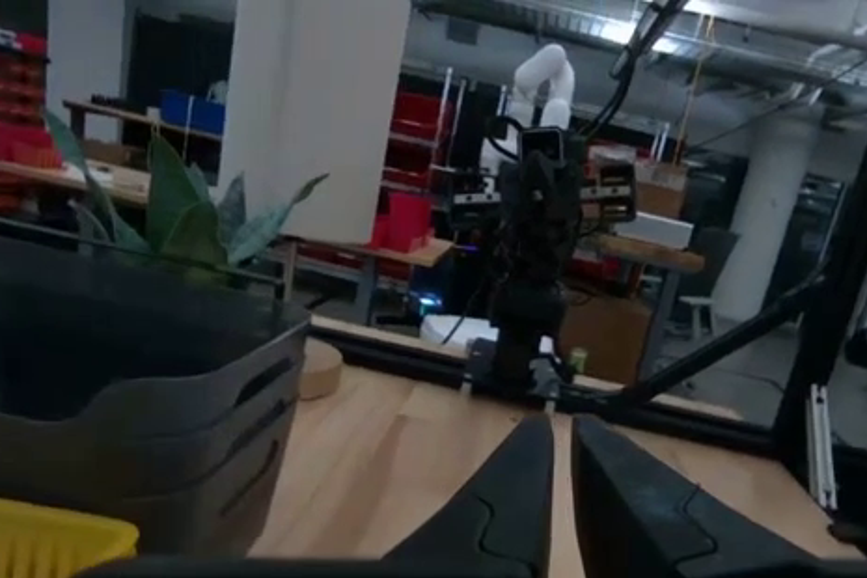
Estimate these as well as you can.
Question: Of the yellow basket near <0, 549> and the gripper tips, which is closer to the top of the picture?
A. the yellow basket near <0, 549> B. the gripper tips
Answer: B

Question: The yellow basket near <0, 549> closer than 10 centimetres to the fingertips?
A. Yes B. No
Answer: B

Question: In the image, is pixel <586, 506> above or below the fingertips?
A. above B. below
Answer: B

